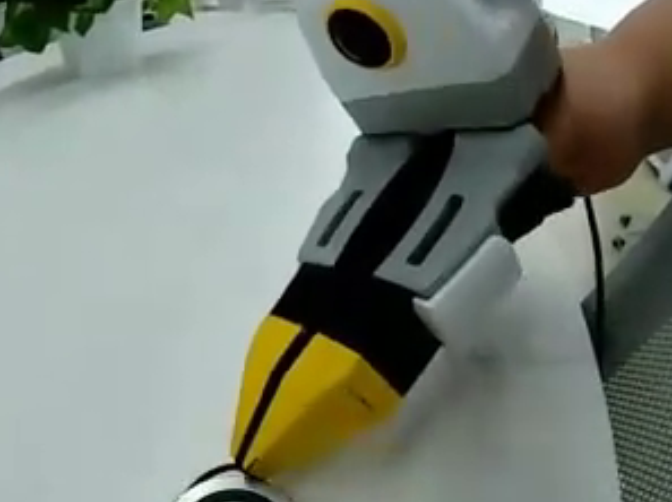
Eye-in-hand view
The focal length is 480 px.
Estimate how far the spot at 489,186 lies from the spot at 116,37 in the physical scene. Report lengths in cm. 71.8
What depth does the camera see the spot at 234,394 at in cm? 17.7
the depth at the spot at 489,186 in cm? 13.3
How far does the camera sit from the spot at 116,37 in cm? 65.0
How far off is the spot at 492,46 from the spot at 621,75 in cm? 8.8
